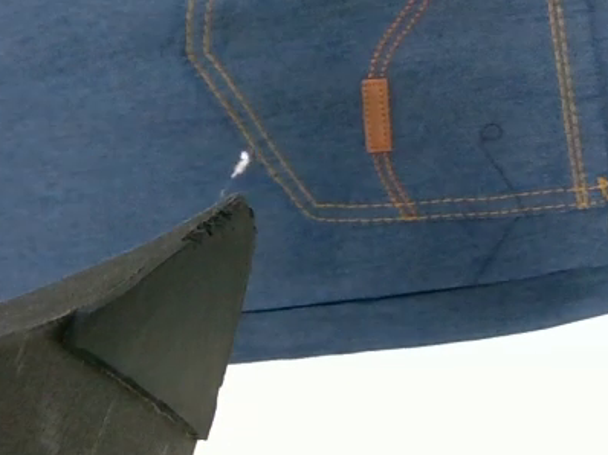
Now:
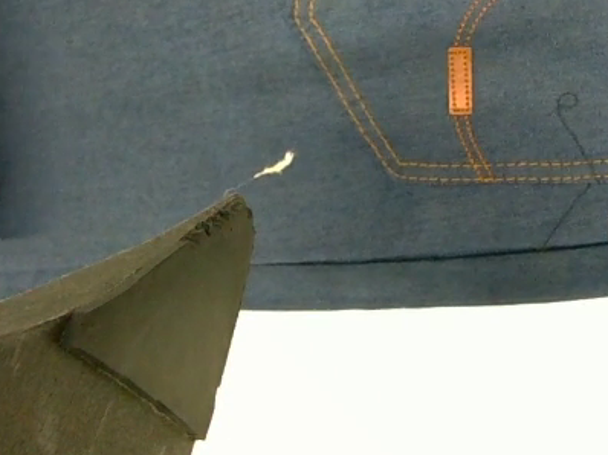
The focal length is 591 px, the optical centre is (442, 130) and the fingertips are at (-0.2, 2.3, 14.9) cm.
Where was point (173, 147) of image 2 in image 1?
[56, 197]
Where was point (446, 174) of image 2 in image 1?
[367, 215]
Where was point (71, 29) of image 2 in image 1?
out of view
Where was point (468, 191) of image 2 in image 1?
[391, 231]
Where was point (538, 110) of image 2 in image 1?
[461, 144]
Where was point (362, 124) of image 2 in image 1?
[272, 165]
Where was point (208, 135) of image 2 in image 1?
[97, 183]
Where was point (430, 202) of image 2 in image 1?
[351, 244]
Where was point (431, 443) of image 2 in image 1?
out of view
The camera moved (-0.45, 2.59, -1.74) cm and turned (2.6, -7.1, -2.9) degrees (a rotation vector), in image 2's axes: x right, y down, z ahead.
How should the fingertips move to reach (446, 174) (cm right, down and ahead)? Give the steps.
In image 1: (367, 215)
Lens distortion: small
Corrected for the turn = (367, 215) rotated by (-2.6, 7.1, 2.9) degrees = (435, 240)
Shift in y = 240 - 174 = 66 px
Pixels from centre = 240 - 130 = 110 px
Depth = (focal length × move down - pixels from centre × move ahead) / shift = (591 × 2.59 - 110 × (-1.74)) / 66 = (1530.69 - (-191.4)) / 66 = 1722.09 / 66 = 26.1 cm
Right of the camera = (x - centre x) × depth / focal length = (446 - 442) × 26.1 / 591 = 0.2 cm
Down from the camera = (y - centre y) × depth / focal length = (174 - 130) × 26.1 / 591 = 1.9 cm
From the fingertips = (right, down, depth) - fingertips = (0.2, 1.9, 26.1) - (-0.2, 2.3, 14.9) = (0.4, -0.4, 11.2) cm
Would closing now pinch that exact spot? no
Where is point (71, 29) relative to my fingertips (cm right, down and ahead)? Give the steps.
In image 1: out of view, so can't triangulate
Estimated depth ≈ 28.8 cm
Right of the camera ≈ -18.6 cm
Down from the camera ≈ -5.1 cm
From the fingertips = (right, down, depth) - fingertips = (-18.6, -5.1, 28.8) - (-0.2, 2.3, 14.9) = (-18.4, -7.4, 13.9) cm
Would closing now pinch that exact spot? no
